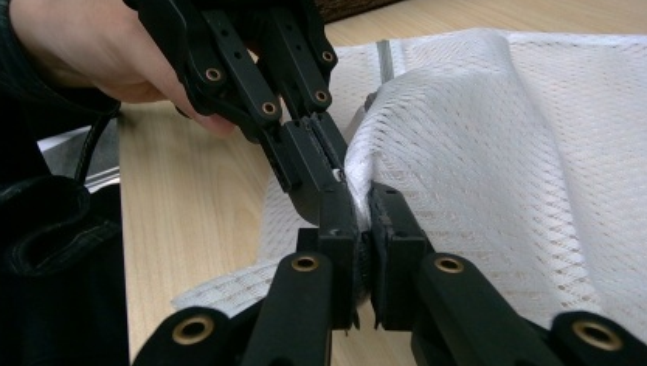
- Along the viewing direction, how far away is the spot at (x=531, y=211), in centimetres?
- Approximately 15.4 centimetres
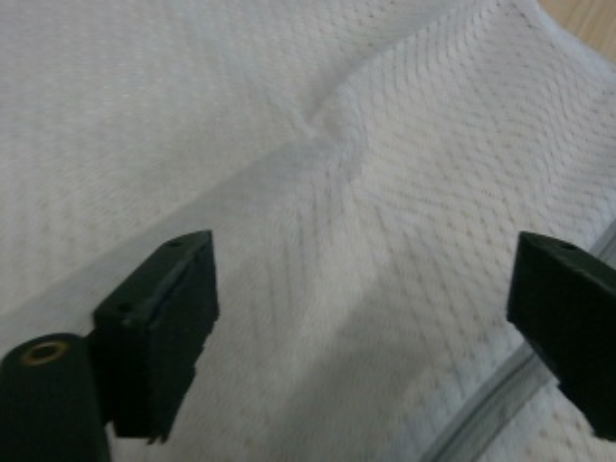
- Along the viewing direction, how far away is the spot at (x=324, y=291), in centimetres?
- Approximately 12.6 centimetres
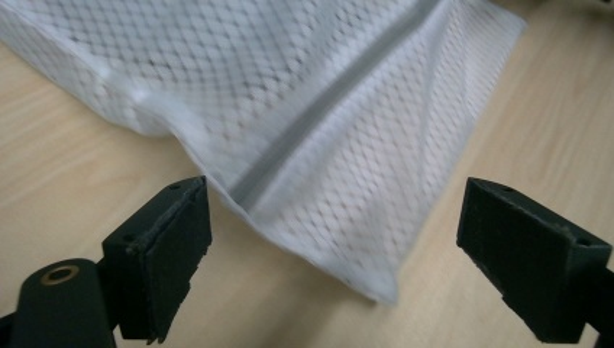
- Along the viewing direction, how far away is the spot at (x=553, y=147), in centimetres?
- Approximately 20.2 centimetres
